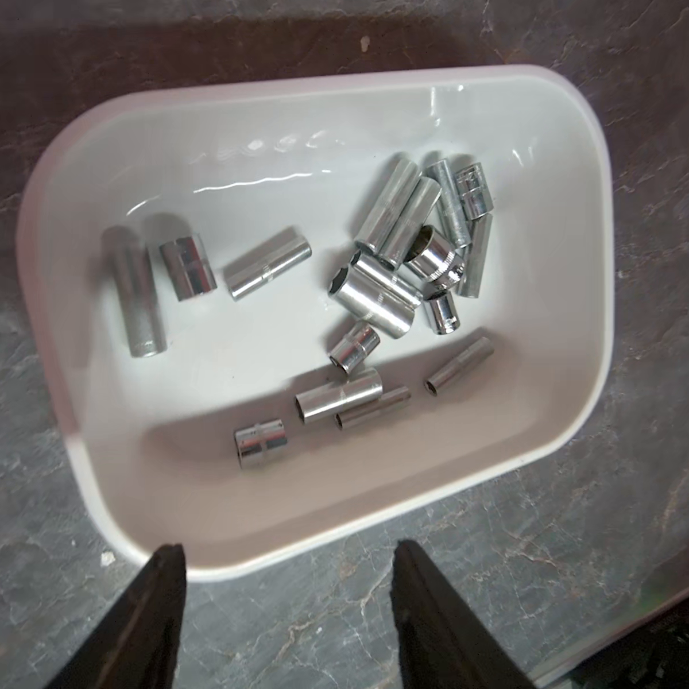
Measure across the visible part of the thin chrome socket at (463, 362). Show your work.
Real span ≈ 4.9 cm
Edge pixels: (428, 390), (490, 342)
Span in the image = sqrt((490 - 428)^2 + (390 - 342)^2) = 78 px
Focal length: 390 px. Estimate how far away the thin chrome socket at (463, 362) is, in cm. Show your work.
Distance from the camera = focal length * real span / span in the image = 390 * 4.9 / 78 = 24.5 cm
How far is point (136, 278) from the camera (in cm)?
17.6
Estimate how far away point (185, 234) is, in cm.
19.0
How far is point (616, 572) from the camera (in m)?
0.320
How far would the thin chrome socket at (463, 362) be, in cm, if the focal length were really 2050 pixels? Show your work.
Distance from the camera = focal length * real span / span in the image = 2050 * 4.9 / 78 = 128.8 cm
